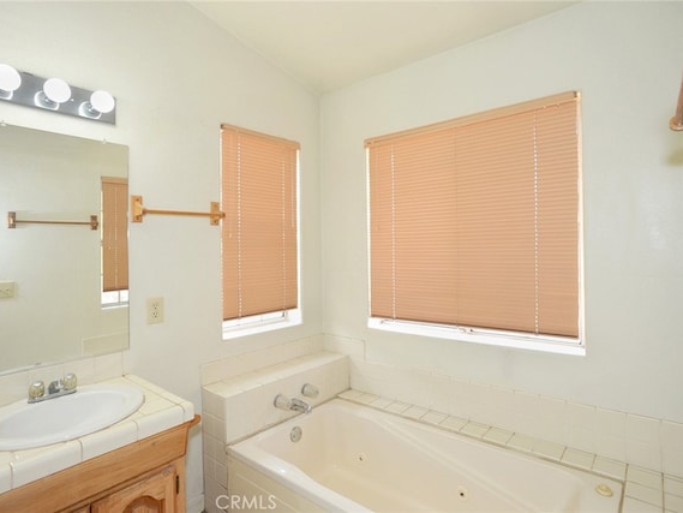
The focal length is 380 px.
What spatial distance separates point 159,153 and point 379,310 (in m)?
1.60

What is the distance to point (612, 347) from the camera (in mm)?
1737

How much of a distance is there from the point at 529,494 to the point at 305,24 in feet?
8.66

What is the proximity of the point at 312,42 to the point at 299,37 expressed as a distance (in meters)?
0.08

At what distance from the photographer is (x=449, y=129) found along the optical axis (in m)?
2.23

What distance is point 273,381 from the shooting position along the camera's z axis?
2.18m

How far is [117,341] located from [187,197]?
2.60 ft

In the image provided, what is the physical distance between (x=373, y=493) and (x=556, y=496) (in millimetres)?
957

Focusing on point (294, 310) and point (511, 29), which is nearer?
point (511, 29)

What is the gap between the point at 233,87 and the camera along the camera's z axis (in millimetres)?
2278

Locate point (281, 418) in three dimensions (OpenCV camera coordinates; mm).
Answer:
(-346, 934, 2208)

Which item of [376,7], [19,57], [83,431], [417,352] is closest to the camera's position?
[83,431]

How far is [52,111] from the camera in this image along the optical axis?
1.60 m

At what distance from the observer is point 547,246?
1901 mm

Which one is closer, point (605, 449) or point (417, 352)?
point (605, 449)

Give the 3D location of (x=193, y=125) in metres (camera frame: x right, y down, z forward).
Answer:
(-0.80, -0.71, 2.08)

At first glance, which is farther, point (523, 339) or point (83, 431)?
point (523, 339)

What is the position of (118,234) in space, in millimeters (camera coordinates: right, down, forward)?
(-1045, -101, 1794)

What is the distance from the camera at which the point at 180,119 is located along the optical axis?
2.02 metres

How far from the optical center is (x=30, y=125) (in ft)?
5.10

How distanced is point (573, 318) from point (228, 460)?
1834mm

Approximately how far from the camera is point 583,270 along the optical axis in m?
1.80

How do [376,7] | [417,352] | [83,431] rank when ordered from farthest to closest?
1. [417,352]
2. [376,7]
3. [83,431]
